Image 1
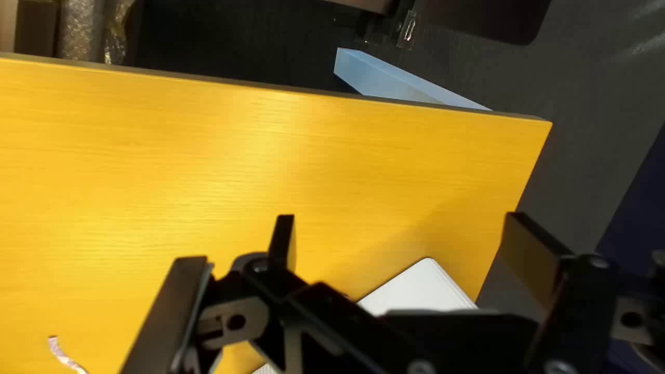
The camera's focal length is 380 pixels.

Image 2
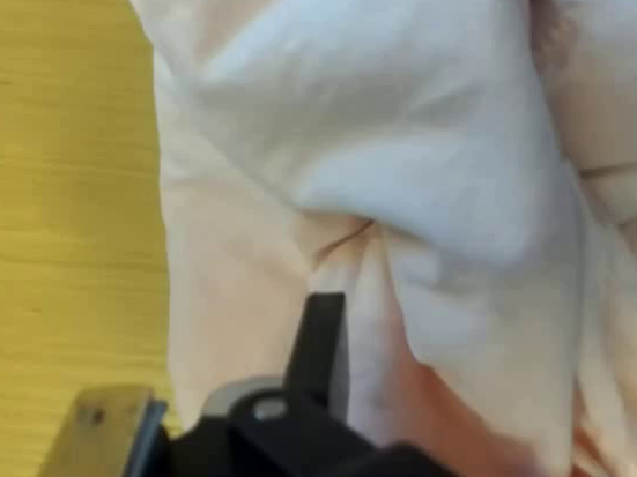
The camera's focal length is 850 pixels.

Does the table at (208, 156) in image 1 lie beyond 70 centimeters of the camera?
no

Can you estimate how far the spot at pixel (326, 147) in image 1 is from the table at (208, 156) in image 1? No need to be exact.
Close to 13 centimeters.

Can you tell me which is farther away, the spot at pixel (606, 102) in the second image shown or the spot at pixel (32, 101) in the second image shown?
The spot at pixel (32, 101) in the second image shown is more distant.

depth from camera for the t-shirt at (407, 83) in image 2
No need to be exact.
About 15 centimeters from the camera.

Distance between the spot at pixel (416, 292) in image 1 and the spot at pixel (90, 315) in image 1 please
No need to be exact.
Roughly 41 centimeters.

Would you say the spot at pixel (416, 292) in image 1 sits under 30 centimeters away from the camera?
no

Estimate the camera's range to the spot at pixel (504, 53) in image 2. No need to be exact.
It's 15 centimeters away.

